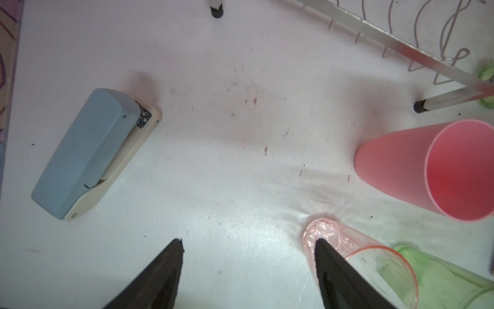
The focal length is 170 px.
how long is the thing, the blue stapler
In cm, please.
14.0 centimetres.

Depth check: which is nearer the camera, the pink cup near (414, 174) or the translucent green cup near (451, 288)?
The pink cup.

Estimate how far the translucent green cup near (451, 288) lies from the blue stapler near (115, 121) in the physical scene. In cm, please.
36.4 centimetres.

